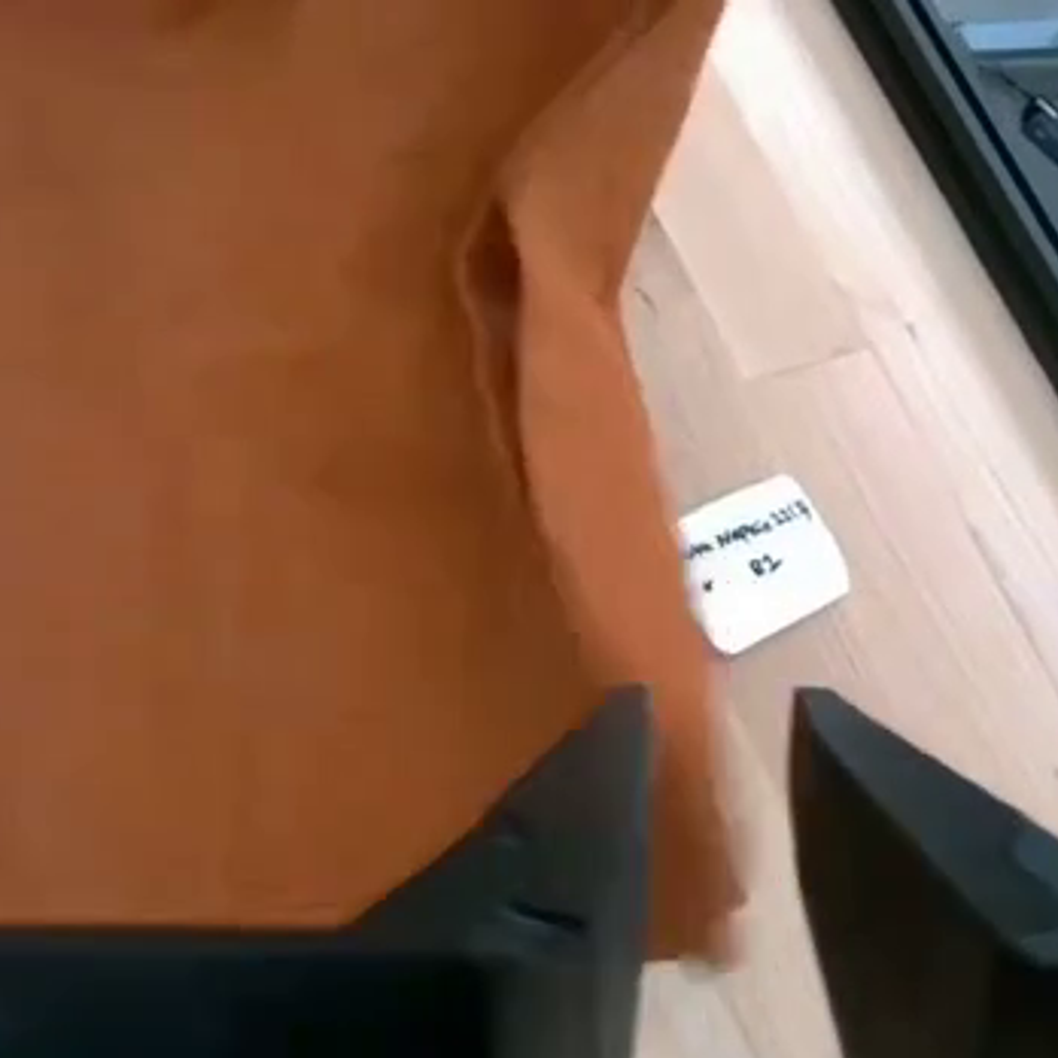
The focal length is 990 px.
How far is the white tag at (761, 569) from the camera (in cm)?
24.4
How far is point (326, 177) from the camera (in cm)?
22.8
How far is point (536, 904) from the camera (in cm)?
6.0
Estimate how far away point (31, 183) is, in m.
0.20
